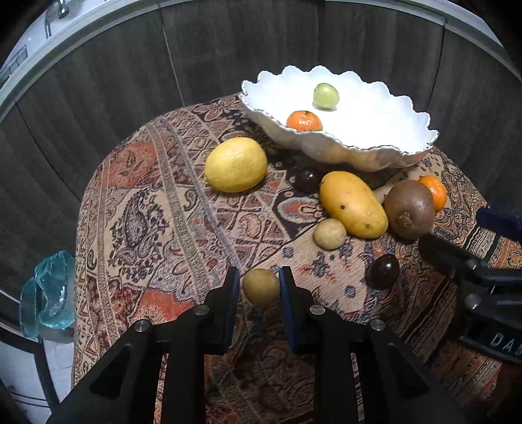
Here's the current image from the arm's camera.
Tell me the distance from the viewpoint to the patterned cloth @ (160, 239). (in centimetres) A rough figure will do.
Somewhere near 18 cm.
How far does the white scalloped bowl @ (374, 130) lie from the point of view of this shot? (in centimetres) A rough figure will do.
Its depth is about 26 cm.
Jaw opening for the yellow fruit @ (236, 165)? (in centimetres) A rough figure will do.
6 cm or so.
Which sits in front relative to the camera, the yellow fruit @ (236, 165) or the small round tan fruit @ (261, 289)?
The small round tan fruit, it seems.
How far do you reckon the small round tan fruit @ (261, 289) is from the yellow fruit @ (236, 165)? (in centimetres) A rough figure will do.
approx 11 cm
